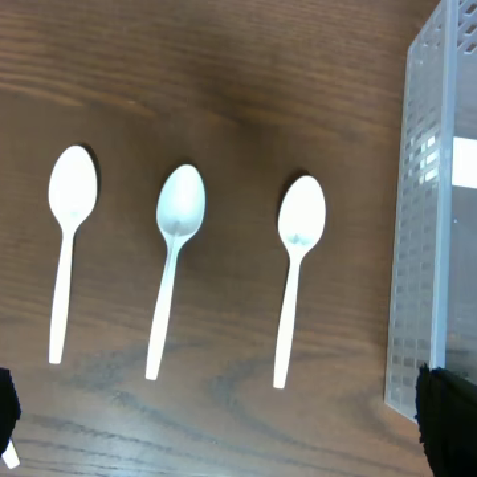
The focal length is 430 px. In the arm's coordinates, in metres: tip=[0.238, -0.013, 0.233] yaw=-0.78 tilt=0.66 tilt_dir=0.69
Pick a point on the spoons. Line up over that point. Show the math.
Spoons: pixel (180, 207)
Going straight down, the gripper lands at: (183, 345)
Offset right in the picture ≈ -0.004 m
Offset up in the picture ≈ 0.105 m
Picture right, in the arm's axes = (cos(yaw), sin(yaw)) = (cos(-0.78), sin(-0.78)) = (0.711, -0.703)
Picture up, in the arm's axes = (-sin(yaw), cos(yaw)) = (0.703, 0.711)
Move = offset right × picture right + offset up × picture up = -0.004 × (0.711, -0.703) + 0.105 × (0.703, 0.711) = (0.071, 0.077) m
New position = tip + move = (0.238, -0.013) + (0.071, 0.077) = (0.309, 0.064) m
Length of the move = √(0.071² + 0.077²) = 0.105 m
Lined up to begin with (within 0.02 m)? 0.105 ≥ 0.02, so no
